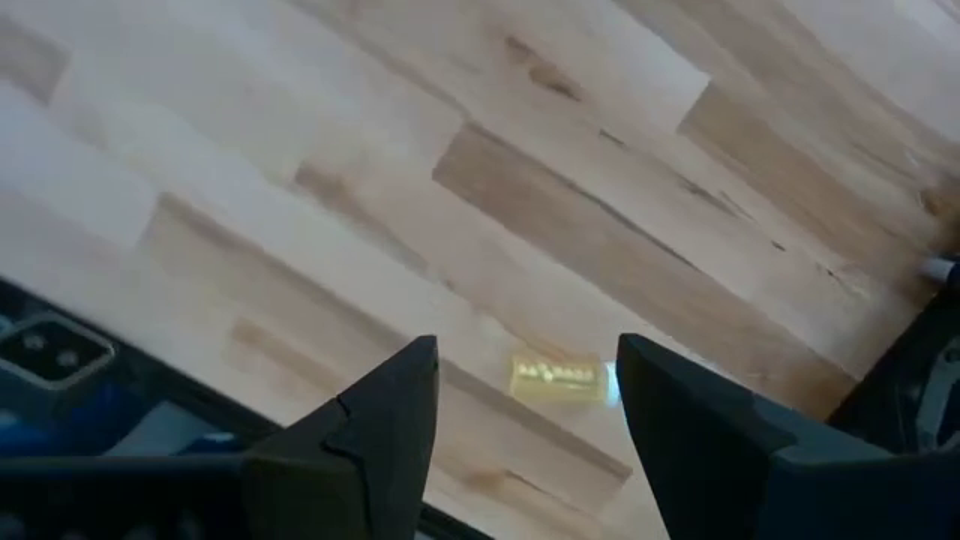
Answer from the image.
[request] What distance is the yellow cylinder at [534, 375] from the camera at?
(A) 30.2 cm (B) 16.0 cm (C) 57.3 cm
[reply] A
